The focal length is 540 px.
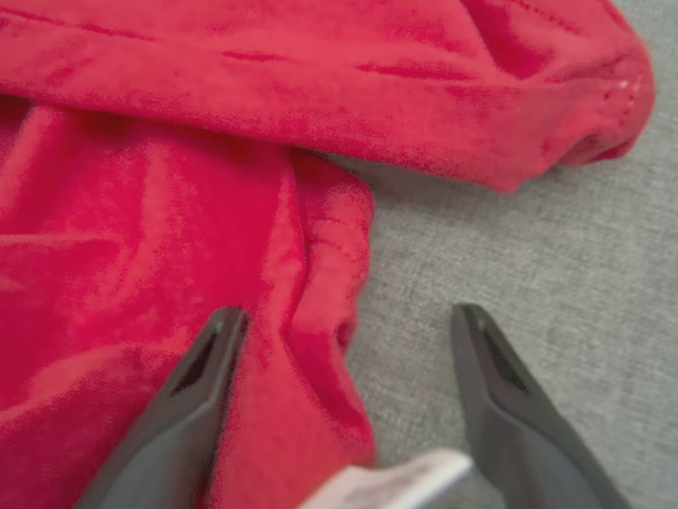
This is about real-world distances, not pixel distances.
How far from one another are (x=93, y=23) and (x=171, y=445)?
0.083m

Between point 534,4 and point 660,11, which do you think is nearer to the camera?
point 534,4

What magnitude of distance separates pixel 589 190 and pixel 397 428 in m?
0.068

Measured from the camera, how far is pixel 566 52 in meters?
0.102

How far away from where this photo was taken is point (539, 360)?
0.323 feet

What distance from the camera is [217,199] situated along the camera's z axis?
109 millimetres

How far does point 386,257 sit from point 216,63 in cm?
5.0

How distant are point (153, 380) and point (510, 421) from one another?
0.188 ft

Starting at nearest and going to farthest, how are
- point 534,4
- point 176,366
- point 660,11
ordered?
1. point 176,366
2. point 534,4
3. point 660,11

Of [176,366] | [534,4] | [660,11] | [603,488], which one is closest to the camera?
[603,488]

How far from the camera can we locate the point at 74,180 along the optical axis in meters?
0.111

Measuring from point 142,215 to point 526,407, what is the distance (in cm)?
7.7

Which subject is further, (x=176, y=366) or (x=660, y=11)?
(x=660, y=11)

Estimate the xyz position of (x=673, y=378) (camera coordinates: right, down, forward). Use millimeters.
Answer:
(60, 22, 97)

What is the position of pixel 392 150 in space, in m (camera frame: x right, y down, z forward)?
(0.010, -0.019, 0.101)

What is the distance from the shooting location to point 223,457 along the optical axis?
0.266ft

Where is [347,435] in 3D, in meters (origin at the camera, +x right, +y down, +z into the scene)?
(0.001, 0.029, 0.085)

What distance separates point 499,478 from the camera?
0.266ft

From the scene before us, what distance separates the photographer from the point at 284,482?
79 millimetres

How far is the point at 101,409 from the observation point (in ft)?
0.271

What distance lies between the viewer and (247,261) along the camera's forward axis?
0.106 metres

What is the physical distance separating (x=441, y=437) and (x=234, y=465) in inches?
1.38
